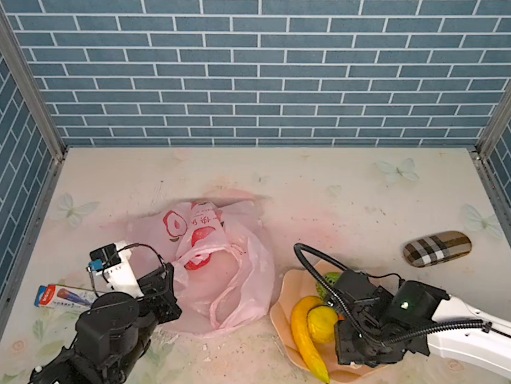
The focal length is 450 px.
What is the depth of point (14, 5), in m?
0.947
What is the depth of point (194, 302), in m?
0.943
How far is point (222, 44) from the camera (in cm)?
102.8
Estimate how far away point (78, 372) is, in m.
0.557
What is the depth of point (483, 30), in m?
1.002
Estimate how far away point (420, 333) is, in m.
0.541
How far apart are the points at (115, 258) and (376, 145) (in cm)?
86.9
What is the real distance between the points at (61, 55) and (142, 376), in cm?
73.2
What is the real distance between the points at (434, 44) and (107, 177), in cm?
86.9
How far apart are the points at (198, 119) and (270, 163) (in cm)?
22.9
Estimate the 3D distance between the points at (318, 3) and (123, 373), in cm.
79.2
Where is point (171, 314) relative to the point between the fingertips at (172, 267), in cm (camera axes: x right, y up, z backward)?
1.6, -5.2, 9.4
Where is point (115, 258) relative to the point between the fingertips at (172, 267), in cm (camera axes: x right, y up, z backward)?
-6.3, 3.1, 10.5
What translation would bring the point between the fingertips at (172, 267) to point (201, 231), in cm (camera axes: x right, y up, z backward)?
3.1, 4.4, -14.9
